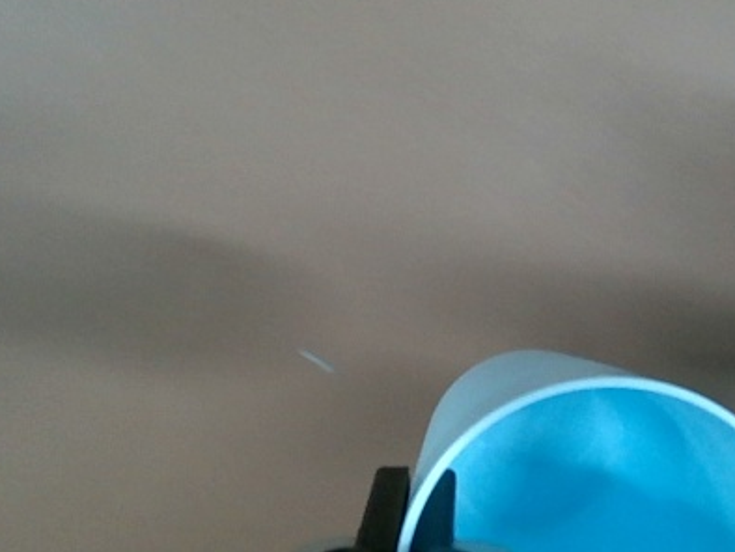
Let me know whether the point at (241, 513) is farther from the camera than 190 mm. yes
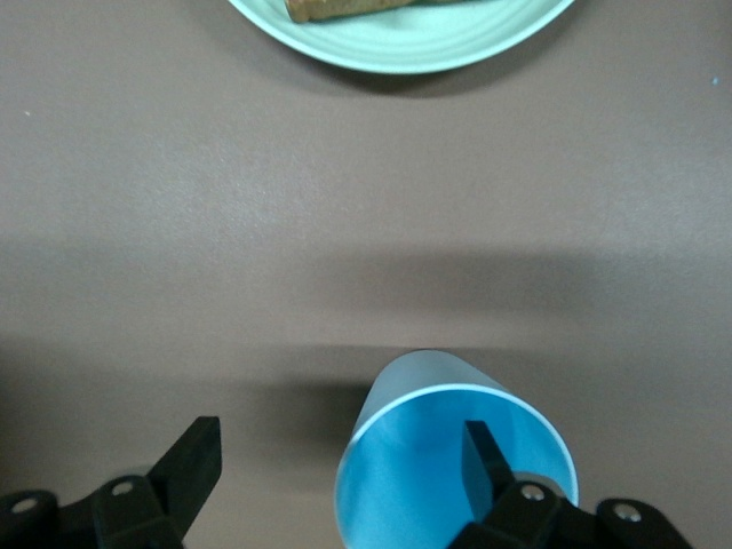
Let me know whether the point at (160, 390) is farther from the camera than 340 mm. no
